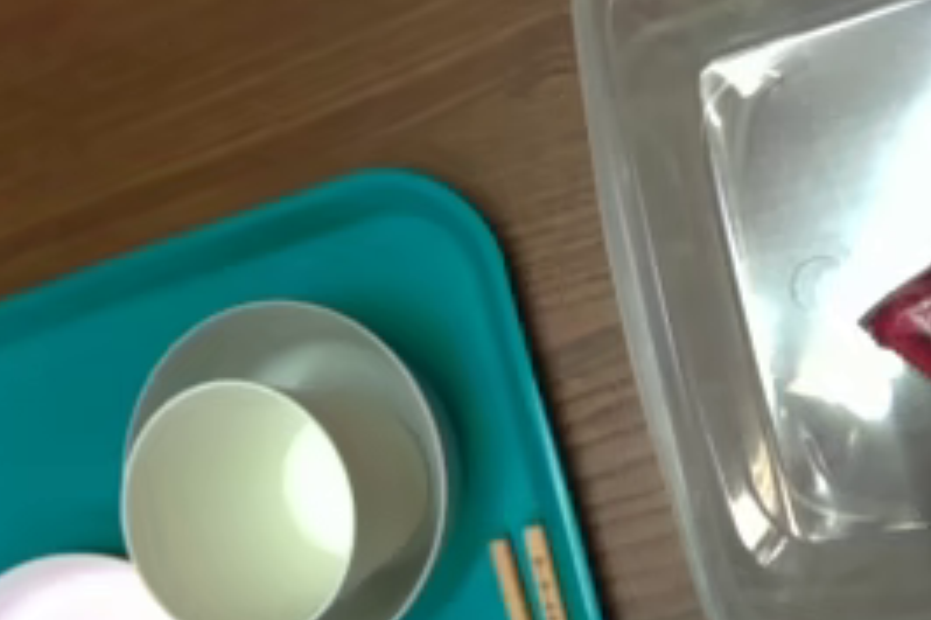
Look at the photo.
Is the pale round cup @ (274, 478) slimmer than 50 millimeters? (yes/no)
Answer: no
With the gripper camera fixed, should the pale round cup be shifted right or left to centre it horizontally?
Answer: right
